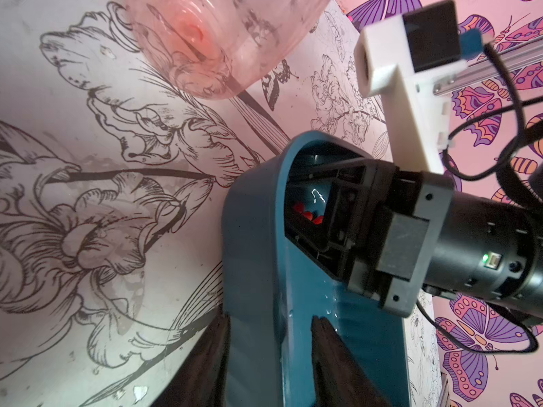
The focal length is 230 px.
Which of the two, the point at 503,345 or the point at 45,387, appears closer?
the point at 45,387

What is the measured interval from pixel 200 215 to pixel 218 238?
2.0cm

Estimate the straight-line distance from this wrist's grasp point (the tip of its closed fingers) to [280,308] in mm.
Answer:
8

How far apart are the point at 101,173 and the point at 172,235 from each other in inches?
1.82

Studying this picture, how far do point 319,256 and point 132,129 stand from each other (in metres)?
0.12

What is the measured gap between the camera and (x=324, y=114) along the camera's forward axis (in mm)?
280

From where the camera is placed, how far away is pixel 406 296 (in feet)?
0.33

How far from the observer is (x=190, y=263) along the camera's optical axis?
5.52 inches

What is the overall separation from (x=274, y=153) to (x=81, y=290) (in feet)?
0.51

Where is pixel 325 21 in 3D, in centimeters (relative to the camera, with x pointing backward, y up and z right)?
(-30.9, 23.5, 7.4)

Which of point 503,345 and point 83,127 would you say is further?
point 503,345

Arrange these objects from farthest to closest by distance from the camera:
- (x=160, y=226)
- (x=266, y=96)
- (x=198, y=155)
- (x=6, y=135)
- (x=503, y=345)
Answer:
(x=503, y=345)
(x=266, y=96)
(x=198, y=155)
(x=160, y=226)
(x=6, y=135)

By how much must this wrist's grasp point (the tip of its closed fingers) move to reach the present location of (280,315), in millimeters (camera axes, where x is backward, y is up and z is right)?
(-2, 4, 4)

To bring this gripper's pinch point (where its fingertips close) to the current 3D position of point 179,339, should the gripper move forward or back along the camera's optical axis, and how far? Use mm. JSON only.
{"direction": "forward", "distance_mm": 35}

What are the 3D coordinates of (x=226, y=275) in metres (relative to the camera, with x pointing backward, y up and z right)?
(-0.140, -0.041, -0.028)

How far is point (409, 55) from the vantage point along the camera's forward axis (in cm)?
11.6

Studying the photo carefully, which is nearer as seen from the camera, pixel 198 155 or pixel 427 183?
pixel 427 183

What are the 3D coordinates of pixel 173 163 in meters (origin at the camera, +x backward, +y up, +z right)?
(-0.139, 0.023, -0.059)

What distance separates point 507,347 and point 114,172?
2.727ft

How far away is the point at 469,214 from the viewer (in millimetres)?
114

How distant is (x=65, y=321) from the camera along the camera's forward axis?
9.8 centimetres

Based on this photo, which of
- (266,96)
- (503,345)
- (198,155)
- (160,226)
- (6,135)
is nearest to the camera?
(6,135)

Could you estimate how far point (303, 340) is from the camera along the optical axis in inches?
7.69

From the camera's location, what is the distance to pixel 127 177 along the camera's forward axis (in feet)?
0.39

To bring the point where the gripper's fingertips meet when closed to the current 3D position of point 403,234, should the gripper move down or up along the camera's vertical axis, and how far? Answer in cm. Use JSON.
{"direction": "up", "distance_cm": 3.7}

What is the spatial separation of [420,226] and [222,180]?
0.12 metres

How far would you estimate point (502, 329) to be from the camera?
1.785 ft
